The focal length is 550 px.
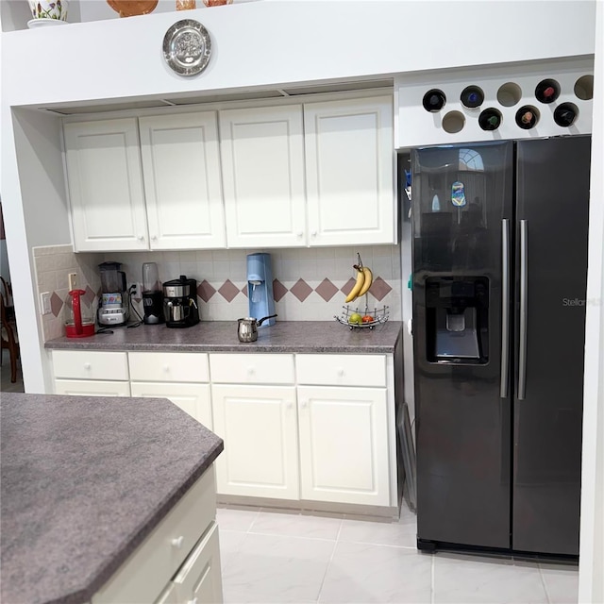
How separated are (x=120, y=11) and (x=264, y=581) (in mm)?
2863

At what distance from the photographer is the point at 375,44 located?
2.43 meters

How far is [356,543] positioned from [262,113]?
2228 mm

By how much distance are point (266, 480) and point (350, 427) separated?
557mm

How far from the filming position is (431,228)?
236cm

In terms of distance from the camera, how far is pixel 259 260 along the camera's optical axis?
10.4 ft

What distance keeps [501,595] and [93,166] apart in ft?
9.74

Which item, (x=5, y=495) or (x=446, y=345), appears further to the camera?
(x=446, y=345)

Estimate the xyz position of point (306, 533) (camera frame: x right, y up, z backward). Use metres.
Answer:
(0.02, -1.16, -2.77)

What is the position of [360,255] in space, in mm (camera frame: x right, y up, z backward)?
(345, 273, -3230)

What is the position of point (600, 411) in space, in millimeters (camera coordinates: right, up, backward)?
(737, -269, -1363)

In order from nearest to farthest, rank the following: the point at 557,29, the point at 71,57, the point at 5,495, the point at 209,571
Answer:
1. the point at 5,495
2. the point at 209,571
3. the point at 557,29
4. the point at 71,57

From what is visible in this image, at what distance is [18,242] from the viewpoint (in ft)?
9.75

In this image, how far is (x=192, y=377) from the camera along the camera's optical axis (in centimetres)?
293

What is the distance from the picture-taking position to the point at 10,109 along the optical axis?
288 centimetres

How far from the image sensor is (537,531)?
244cm

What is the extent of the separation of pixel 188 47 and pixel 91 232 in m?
1.24

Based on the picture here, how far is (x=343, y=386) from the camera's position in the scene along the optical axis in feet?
9.04

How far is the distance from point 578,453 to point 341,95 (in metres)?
2.01

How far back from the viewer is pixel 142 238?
318 centimetres

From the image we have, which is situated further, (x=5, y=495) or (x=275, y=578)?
(x=275, y=578)

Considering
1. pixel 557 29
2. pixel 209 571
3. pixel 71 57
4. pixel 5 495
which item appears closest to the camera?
pixel 5 495

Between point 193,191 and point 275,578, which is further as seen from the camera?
point 193,191
